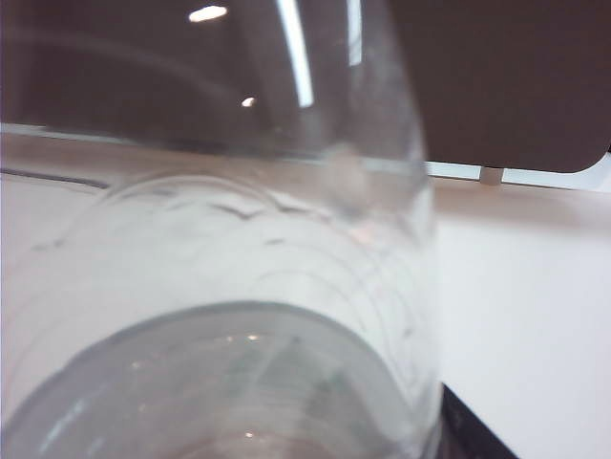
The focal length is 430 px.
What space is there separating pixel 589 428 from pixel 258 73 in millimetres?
534

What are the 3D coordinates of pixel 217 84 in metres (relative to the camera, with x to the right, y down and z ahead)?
(-0.129, -0.197, 0.597)

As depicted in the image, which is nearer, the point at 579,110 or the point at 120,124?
the point at 579,110

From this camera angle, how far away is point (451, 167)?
0.518 meters

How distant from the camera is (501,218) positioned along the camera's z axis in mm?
404

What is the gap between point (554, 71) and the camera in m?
0.397

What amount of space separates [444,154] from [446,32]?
4.77 inches

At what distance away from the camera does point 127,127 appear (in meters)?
0.604

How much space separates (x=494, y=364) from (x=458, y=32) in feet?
1.006

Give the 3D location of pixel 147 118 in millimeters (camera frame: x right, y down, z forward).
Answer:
(-225, -152, 601)

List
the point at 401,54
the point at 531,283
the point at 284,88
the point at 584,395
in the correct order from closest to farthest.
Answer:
1. the point at 584,395
2. the point at 531,283
3. the point at 401,54
4. the point at 284,88

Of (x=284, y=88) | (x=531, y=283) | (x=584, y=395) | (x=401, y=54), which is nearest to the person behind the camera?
(x=584, y=395)

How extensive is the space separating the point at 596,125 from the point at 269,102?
15.07 inches

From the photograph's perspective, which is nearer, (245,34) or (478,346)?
(478,346)

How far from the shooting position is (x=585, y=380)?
9.19 inches

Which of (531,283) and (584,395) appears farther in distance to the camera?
(531,283)

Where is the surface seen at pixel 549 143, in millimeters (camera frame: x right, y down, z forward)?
(235, -83, 431)

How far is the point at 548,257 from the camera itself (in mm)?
343

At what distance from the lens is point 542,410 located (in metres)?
0.217

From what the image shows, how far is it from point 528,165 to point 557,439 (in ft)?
1.034

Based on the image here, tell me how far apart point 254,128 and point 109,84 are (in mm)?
205

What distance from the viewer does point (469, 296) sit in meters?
0.300

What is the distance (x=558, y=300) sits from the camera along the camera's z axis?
294 millimetres
